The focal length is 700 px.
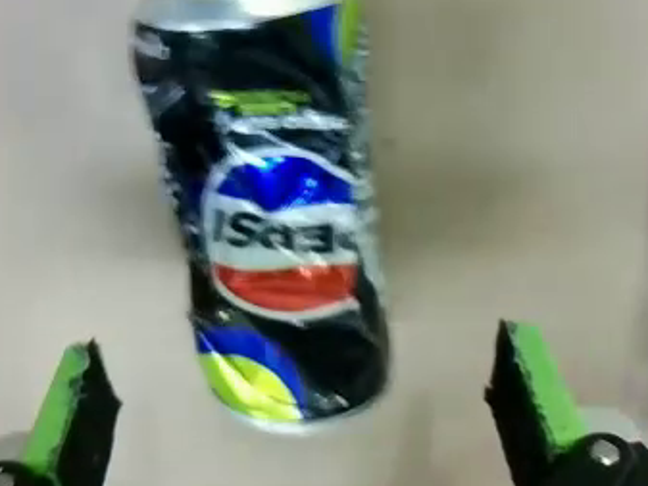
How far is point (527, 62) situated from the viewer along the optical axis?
18.3 cm

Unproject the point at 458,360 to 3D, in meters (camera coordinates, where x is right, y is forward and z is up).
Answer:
(0.044, 0.222, -0.038)

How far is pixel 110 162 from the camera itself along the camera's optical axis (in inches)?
7.64

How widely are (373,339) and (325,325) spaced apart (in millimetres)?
14

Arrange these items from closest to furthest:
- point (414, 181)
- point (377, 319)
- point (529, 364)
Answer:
point (529, 364) < point (377, 319) < point (414, 181)

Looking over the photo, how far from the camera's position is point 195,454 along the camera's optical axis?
9.46 inches

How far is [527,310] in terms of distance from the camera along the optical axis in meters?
0.214

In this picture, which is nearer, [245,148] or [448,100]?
[245,148]

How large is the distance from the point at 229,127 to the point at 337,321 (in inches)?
2.07

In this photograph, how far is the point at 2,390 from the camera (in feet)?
0.755

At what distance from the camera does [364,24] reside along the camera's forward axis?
17.9 centimetres

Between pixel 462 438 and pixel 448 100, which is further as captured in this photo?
pixel 462 438

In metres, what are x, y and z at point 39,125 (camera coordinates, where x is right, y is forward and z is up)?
(-0.082, 0.189, 0.033)

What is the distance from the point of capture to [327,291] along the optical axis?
164 mm

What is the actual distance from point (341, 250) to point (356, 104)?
0.034 m

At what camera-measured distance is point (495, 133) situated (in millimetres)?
191

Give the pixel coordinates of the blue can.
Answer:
[272,204]

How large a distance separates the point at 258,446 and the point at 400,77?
135 mm
